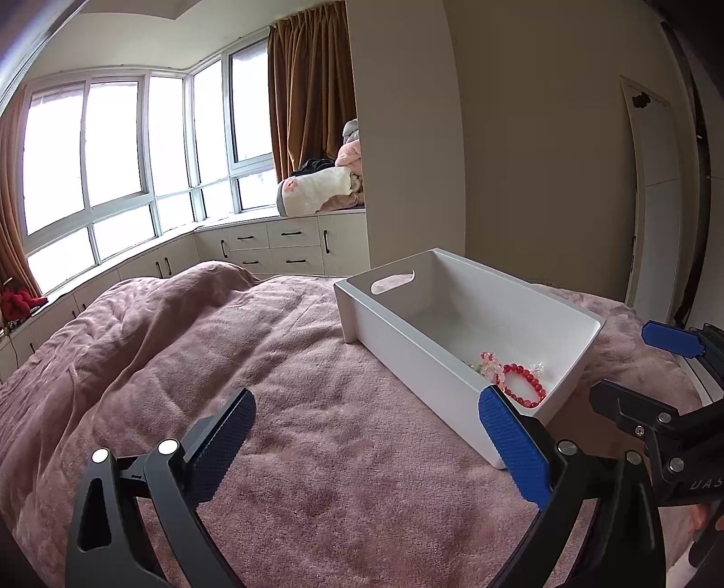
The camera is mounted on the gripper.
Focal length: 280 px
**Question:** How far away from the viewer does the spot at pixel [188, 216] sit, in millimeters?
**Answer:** 2296 millimeters

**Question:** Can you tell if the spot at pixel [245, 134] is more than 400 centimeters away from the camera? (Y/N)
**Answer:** N

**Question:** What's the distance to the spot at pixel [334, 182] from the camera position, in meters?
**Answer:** 1.308 meters

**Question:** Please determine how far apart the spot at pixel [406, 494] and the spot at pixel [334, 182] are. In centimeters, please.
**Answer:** 139.2 centimeters

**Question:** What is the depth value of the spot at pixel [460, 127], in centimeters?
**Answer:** 76.9 centimeters

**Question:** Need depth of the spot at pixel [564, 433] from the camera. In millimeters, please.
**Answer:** 216 millimeters

